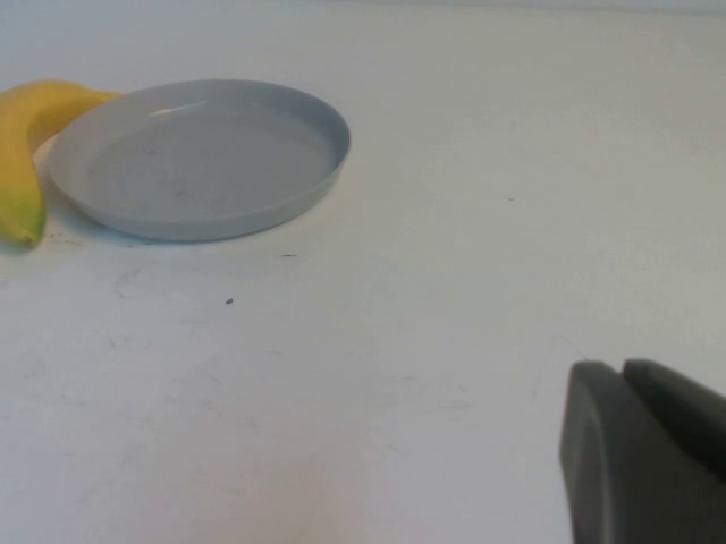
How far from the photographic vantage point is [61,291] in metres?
0.35

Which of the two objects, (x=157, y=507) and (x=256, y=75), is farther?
(x=256, y=75)

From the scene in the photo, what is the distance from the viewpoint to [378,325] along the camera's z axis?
336 millimetres

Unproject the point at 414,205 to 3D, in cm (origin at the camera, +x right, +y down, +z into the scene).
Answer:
(3.3, -5.0, 42.3)

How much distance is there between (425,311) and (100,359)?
15.5 cm

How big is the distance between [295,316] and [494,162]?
204 millimetres

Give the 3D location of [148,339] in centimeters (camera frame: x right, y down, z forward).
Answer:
(-10.0, 2.5, 32.5)

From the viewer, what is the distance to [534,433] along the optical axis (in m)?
0.29

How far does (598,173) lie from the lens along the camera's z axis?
458mm

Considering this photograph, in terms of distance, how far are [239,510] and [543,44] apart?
545 mm

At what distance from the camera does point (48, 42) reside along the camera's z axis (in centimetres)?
62.6

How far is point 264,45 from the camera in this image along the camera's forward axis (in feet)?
2.08

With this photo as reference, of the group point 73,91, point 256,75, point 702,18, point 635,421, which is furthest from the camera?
point 702,18

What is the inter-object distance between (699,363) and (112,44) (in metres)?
0.55

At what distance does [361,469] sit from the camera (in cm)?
27.0

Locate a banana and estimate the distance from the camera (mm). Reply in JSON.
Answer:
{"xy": [28, 147], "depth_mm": 405}

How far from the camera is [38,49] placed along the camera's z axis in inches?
24.05

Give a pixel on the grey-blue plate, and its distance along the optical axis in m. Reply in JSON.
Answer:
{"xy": [199, 159], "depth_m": 0.450}

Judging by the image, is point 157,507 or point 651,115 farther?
point 651,115
